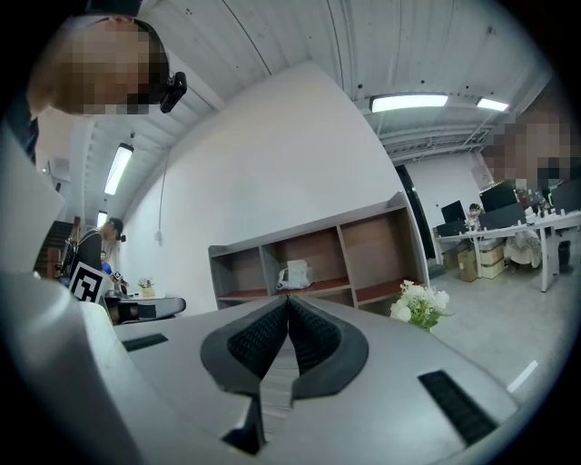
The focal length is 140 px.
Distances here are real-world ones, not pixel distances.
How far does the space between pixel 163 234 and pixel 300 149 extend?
4.776 ft

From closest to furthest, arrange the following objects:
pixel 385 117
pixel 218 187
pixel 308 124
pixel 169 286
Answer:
1. pixel 308 124
2. pixel 218 187
3. pixel 169 286
4. pixel 385 117

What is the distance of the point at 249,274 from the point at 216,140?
3.663 feet

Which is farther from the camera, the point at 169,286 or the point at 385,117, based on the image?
the point at 385,117

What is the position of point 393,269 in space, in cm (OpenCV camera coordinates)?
(42.3, 16.1, 47.9)

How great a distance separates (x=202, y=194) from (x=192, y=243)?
0.372 meters

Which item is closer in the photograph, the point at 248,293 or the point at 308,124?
the point at 248,293

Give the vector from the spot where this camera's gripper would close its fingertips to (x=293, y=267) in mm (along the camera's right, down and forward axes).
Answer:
(17, 96, 431)

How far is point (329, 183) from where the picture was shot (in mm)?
614

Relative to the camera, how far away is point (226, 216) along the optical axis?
2.610 ft

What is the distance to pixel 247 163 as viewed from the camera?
31.27 inches

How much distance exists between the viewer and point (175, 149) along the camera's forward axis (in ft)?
4.132

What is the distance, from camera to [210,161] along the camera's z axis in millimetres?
939

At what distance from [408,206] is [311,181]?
16.81 inches

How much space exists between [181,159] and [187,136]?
34.4 cm

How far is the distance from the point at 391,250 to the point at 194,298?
1.254m

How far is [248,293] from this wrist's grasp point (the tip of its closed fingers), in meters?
0.583

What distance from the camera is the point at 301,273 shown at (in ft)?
1.701

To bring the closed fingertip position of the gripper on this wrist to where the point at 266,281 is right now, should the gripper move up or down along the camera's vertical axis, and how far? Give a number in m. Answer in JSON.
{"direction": "down", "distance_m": 0.149}

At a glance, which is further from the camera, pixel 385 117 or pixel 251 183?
pixel 385 117

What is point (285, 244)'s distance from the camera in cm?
64.6

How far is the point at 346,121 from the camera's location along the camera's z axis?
2.029 ft

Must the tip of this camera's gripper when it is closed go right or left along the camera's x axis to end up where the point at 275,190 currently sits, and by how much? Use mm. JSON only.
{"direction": "left", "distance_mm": 75}

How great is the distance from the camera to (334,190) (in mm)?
602

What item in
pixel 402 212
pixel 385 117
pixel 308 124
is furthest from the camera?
pixel 385 117

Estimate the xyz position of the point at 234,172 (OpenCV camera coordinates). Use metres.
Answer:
(-0.370, -0.382, 0.822)

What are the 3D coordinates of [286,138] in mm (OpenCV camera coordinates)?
(-28, -545, 725)
